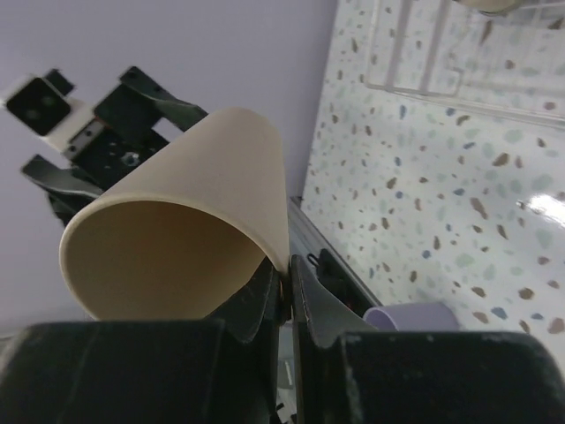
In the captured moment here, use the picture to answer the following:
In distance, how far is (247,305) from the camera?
88mm

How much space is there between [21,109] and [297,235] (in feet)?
2.095

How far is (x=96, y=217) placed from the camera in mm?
130

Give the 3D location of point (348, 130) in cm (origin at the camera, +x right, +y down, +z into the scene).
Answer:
(11.0, -16.2, 64.7)

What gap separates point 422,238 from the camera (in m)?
0.497

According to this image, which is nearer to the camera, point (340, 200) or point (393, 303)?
point (393, 303)

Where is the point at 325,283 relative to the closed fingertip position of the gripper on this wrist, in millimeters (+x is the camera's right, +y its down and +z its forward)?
(70, 110, 517)

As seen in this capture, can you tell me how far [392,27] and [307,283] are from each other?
0.539 m

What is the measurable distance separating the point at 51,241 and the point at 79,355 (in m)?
0.829

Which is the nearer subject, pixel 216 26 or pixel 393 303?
pixel 393 303

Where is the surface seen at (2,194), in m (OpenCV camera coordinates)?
(-0.529, -0.041, 0.631)

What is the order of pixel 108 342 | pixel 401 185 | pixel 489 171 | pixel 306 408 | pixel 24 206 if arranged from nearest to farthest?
pixel 108 342, pixel 306 408, pixel 489 171, pixel 401 185, pixel 24 206

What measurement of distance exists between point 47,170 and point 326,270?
0.547 m

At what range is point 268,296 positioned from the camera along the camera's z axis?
94mm

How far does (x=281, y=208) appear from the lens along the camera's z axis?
148mm

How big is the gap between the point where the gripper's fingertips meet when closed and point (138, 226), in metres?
0.070

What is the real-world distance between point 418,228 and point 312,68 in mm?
427

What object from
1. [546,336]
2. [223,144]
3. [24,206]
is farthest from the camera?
[24,206]

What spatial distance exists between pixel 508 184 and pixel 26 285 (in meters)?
0.902

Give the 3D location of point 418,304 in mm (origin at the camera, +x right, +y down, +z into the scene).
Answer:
(169, 114, 454)

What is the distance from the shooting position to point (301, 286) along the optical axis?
0.101 metres

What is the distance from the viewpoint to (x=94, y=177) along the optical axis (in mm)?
325

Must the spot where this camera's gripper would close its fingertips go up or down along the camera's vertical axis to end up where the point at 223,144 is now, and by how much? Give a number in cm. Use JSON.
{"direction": "up", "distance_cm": 5.1}

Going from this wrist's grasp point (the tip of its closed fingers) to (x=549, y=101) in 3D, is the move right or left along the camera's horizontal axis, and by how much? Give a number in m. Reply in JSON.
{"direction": "right", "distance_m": 0.255}

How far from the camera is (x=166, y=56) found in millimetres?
621

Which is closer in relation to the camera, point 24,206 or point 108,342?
point 108,342

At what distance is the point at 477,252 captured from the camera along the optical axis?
0.418 meters
